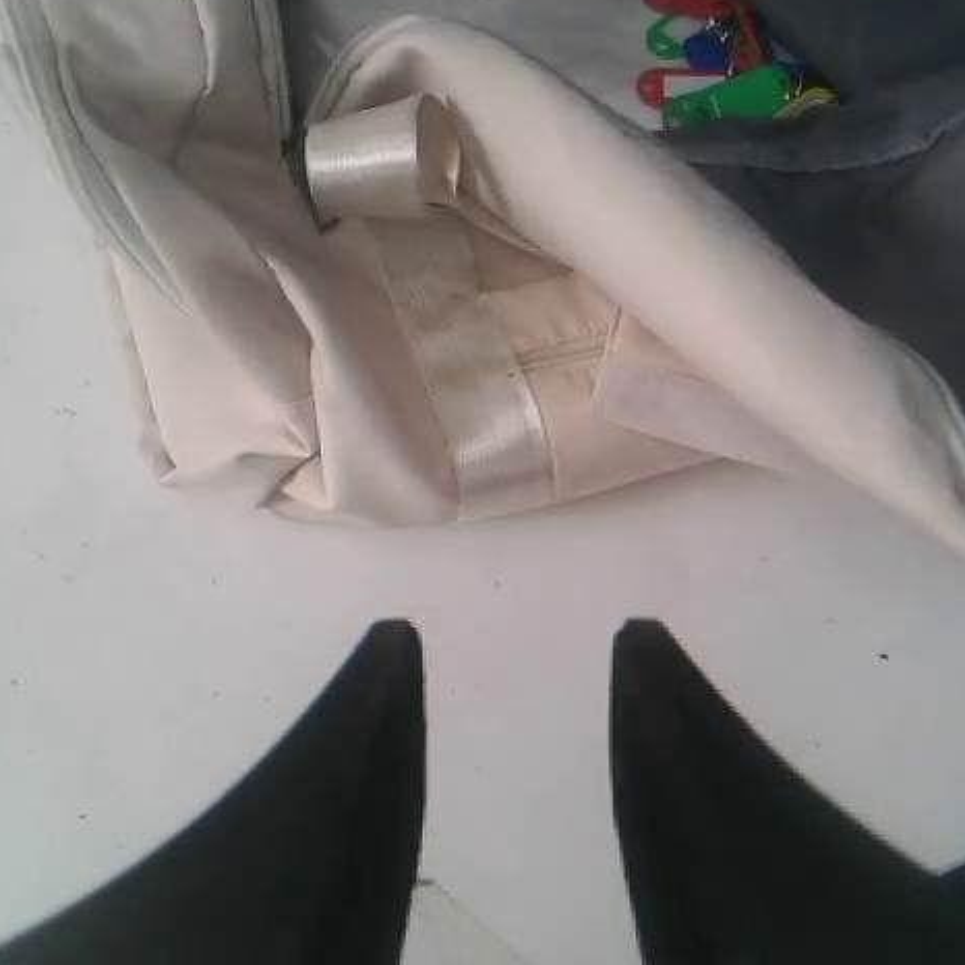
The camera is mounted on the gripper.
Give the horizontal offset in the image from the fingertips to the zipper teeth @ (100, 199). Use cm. Left: 13 cm
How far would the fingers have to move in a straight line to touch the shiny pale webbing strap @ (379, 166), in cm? About 25 cm
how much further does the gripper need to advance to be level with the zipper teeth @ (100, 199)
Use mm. About 219 mm
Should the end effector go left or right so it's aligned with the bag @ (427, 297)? Left
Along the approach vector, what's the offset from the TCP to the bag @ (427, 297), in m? About 0.28 m
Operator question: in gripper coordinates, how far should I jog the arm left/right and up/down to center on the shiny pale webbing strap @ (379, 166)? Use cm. Left: 4 cm; up: 3 cm
